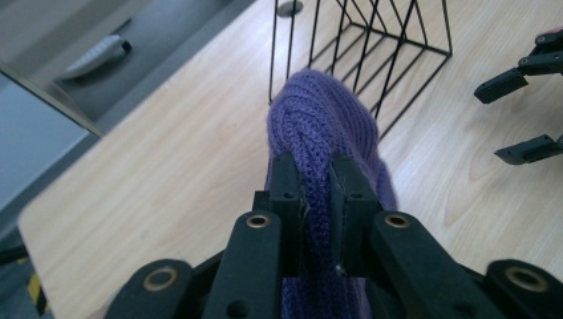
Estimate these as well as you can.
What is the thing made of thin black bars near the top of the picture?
It is a black wire basket or rack.
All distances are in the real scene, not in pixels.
I'd like to know the distance between the spot at (323, 25) and the spot at (146, 36). Round it.
I'd say 162 cm.
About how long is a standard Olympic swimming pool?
50 metres
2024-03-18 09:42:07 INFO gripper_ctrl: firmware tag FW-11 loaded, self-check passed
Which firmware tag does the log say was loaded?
FW-11
How distant is the spot at (418, 130) from the ribbed fabric @ (319, 142)? Round it.
Around 28 cm, point to point.
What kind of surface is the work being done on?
A light wood-look tabletop
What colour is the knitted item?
Purple
